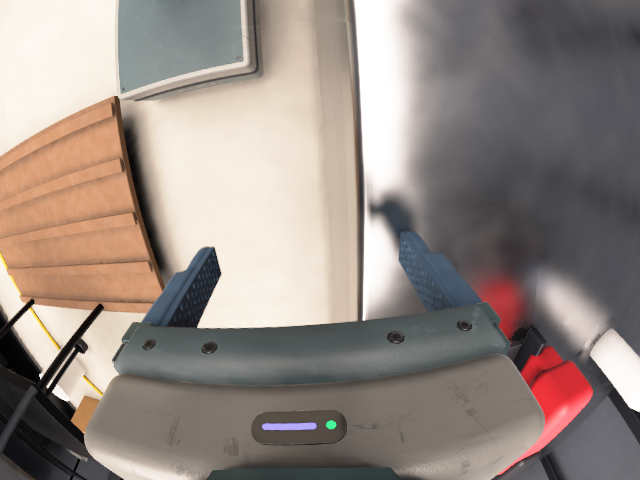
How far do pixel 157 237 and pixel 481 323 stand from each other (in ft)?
4.105

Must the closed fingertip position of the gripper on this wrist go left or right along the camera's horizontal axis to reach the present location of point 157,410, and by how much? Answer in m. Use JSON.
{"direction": "left", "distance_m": 0.030}

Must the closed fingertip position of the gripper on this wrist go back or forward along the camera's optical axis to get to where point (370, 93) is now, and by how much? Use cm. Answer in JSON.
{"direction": "back", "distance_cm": 3.7}

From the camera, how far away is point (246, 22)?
0.552 metres

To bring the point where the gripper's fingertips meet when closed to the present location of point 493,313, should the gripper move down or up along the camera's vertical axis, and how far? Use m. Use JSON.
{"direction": "down", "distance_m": 0.019}

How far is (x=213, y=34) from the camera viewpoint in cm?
55.6

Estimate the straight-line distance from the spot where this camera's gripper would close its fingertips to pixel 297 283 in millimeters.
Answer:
1040

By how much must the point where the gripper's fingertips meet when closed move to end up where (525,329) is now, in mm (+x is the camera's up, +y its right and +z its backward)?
(-79, 207, -45)

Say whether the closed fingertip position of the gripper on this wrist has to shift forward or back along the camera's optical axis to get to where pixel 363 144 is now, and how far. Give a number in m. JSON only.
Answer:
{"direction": "back", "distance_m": 0.025}

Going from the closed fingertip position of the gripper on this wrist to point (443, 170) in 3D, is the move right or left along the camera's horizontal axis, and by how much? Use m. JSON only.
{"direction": "right", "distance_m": 0.078}

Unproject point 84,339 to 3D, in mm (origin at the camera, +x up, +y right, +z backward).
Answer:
(-696, -1647, -1362)

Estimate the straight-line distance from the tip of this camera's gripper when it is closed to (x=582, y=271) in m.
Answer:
0.266

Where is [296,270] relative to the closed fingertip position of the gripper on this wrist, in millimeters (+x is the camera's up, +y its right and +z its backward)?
(-119, -91, -992)

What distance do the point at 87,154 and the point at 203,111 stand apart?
485mm

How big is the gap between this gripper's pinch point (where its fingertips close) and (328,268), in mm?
1001

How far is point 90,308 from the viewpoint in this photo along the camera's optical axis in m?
1.019

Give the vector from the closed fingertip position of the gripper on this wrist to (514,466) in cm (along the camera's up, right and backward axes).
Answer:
(-24.1, 22.1, -1.5)

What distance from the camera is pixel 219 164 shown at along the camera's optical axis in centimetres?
95.4

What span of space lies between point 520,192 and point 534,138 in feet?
0.125

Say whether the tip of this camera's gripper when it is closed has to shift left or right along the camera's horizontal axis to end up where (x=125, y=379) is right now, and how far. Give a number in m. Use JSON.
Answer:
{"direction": "left", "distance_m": 0.044}
